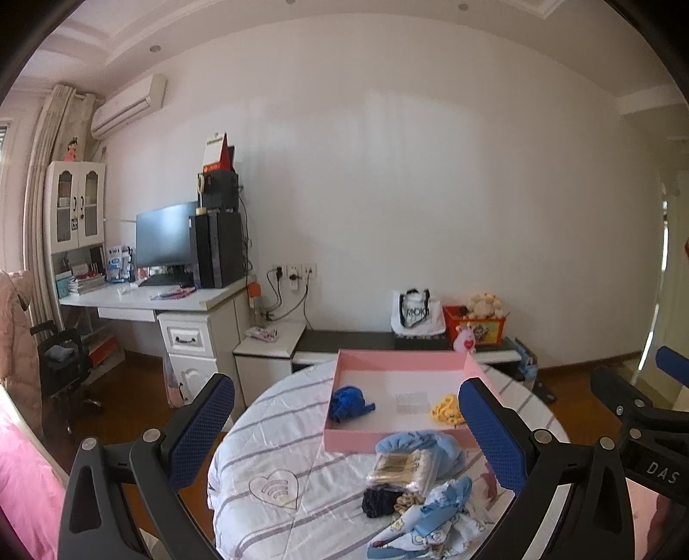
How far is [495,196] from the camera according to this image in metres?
1.388

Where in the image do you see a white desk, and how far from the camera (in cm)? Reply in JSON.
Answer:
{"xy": [172, 302], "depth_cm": 118.4}

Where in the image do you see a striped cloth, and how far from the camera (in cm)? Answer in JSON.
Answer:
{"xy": [276, 435], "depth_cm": 38.7}

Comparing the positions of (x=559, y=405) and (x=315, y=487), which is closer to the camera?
(x=315, y=487)

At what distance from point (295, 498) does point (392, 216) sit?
1481 millimetres

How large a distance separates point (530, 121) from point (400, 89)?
0.912 metres

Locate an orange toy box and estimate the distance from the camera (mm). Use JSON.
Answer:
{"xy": [479, 329], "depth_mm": 1369}

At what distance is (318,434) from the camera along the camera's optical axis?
391 mm

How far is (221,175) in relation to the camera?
4.417 ft

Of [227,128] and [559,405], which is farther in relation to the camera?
[227,128]

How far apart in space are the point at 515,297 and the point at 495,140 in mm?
1028

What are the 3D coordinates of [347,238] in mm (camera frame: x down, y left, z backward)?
(-369, -36, -1581)

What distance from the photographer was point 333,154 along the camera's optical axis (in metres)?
1.452

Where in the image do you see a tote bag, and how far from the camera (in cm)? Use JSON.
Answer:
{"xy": [416, 312], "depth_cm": 149.1}

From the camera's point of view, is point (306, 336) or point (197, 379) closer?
point (197, 379)

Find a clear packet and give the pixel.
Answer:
[401,468]

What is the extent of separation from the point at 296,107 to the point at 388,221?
94.9cm

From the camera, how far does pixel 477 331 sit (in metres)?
1.371

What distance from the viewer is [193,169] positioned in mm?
1568

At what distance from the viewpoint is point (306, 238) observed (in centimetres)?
160.7

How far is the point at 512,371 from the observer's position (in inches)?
51.05

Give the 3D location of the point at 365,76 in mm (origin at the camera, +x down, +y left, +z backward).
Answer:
(-1410, -149, -1270)

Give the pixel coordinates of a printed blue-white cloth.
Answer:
(435, 526)
